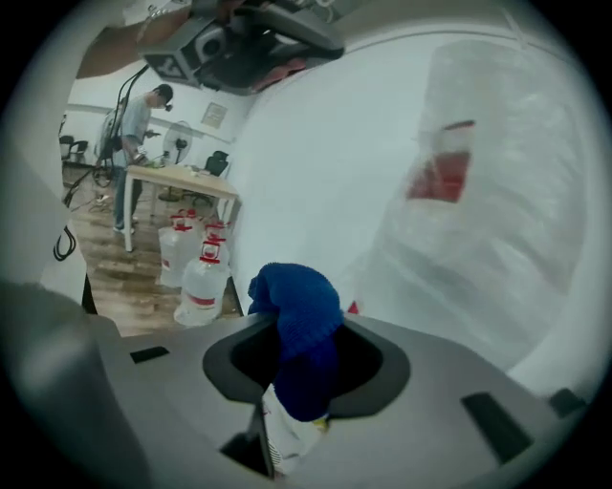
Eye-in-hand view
depth reading for the cloth @ x=296, y=304: 8.1 centimeters
larger camera distance point x=274, y=211 or point x=391, y=174: Point x=274, y=211
camera range to point x=236, y=131: 280.4 centimeters
camera depth of point x=363, y=235: 39.8 centimeters
